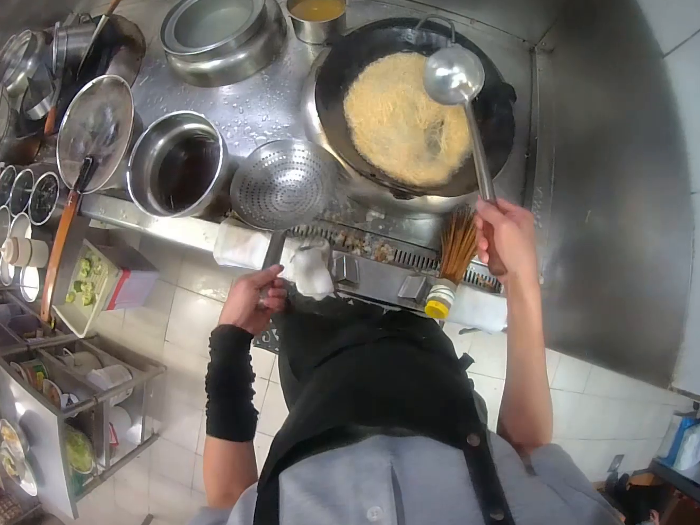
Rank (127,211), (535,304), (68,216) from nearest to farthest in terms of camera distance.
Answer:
(535,304) < (68,216) < (127,211)

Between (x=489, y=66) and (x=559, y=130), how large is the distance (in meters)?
0.295

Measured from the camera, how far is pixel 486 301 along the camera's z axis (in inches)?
28.75

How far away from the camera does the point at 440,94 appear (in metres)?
0.640

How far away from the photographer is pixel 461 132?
68.1cm

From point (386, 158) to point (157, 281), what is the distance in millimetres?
1482

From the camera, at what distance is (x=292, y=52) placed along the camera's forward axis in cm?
82.9

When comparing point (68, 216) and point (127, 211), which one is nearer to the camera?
point (68, 216)

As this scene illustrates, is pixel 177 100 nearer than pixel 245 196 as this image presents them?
No

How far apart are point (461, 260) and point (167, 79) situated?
104.0cm

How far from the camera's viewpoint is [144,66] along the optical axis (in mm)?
801

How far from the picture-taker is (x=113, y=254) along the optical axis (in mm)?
1437

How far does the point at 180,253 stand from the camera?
1539 millimetres

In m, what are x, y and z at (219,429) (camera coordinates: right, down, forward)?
(-0.190, 0.247, 0.408)

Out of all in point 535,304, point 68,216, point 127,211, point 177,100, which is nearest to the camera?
point 535,304

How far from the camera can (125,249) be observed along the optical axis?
149.3 cm

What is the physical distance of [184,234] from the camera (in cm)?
74.8

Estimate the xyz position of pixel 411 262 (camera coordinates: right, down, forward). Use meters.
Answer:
(0.153, -0.001, 0.801)

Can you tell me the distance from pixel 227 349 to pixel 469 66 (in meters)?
0.727

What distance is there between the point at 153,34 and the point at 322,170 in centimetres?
87.3

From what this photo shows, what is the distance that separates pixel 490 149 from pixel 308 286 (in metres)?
0.486

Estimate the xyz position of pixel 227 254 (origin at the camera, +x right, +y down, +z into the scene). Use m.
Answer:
(-0.287, -0.020, 0.732)
